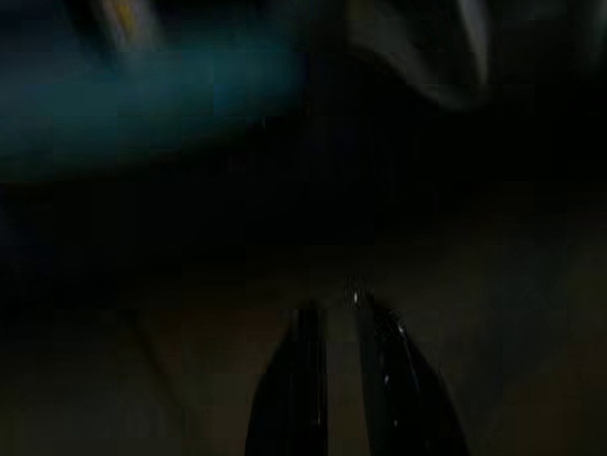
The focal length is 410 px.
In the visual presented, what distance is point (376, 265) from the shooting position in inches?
33.00

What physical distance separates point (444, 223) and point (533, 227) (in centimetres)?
19.3

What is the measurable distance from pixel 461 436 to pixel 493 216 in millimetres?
884

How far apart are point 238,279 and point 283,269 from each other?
9.5cm

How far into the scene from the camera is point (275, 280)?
32.85 inches

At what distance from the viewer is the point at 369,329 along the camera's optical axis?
0.092 metres

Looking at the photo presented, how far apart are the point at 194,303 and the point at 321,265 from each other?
0.897 ft

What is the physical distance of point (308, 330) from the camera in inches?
3.74

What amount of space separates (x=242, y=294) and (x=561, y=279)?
0.677 m

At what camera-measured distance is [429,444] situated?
6.7 centimetres

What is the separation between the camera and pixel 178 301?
0.837m

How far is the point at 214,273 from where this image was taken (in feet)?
2.774

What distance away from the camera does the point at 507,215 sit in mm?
865

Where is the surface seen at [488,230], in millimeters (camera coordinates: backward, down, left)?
(-855, 6, -397)

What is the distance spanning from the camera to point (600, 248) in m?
0.857

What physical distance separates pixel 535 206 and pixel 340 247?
442mm

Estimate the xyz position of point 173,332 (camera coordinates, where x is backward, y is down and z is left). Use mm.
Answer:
(-821, 213, 263)

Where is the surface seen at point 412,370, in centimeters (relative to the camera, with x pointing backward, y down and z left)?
(-8.1, 2.9, -2.2)
